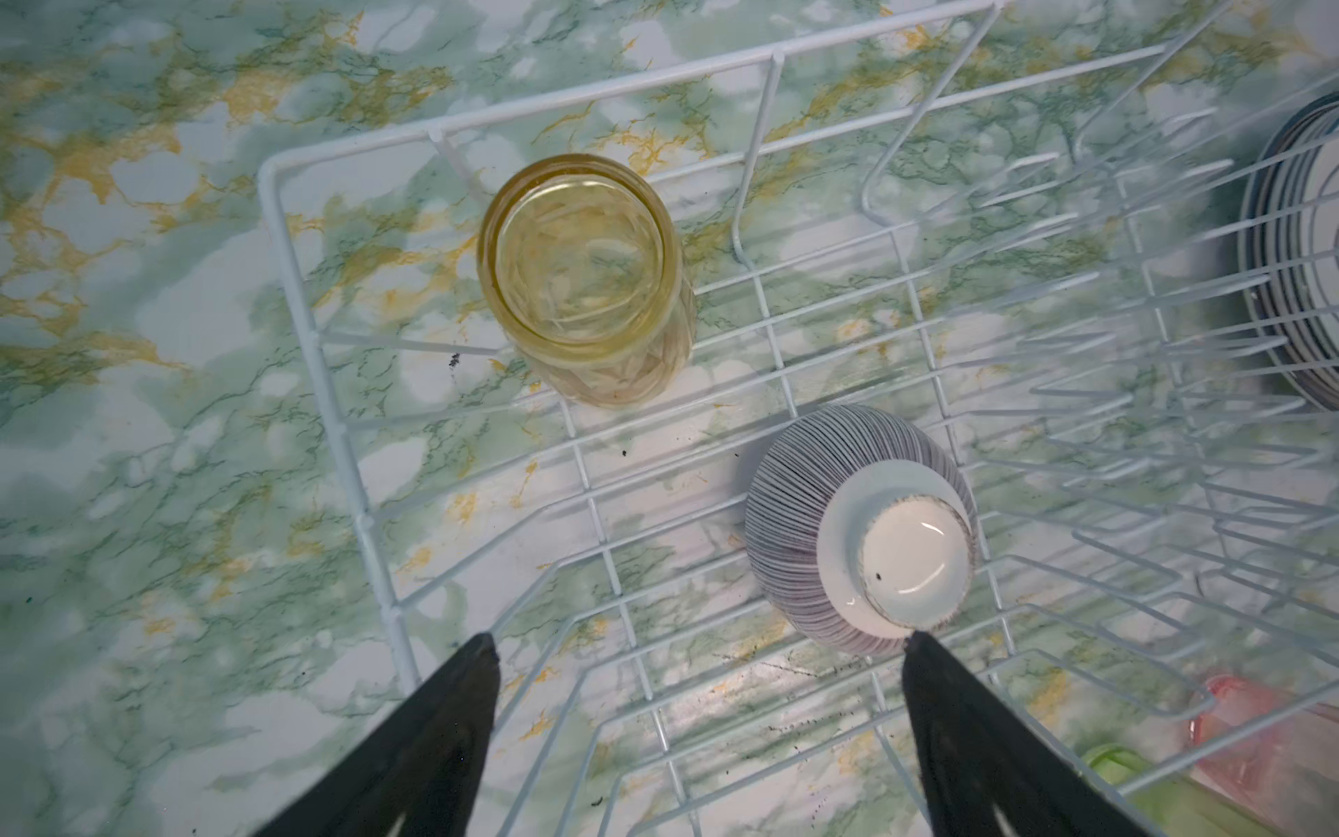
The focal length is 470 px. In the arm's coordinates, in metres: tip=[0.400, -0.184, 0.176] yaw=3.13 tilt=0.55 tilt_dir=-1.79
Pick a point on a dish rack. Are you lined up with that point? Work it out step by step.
Dish rack: at (1020, 306)
Going straight down, the gripper lands at: (655, 511)
Offset right in the image ≈ 0.222 m
Offset up in the image ≈ 0.111 m
Image right, in the arm's axes = (cos(yaw), sin(yaw)) = (cos(3.13), sin(3.13)) = (-1.000, 0.012)
Image up, in the arm's axes = (-sin(yaw), cos(yaw)) = (-0.012, -1.000)
Move = offset right × image right + offset up × image up = 0.222 × (-1.000, 0.012) + 0.111 × (-0.012, -1.000) = (-0.223, -0.108) m
New position = tip + move = (0.400, -0.184) + (-0.223, -0.108) = (0.177, -0.292) m
Length of the move = √((-0.223)² + (-0.108)²) = 0.248 m
Lined up (within 0.02 m)? 0.248 ≥ 0.02, so no
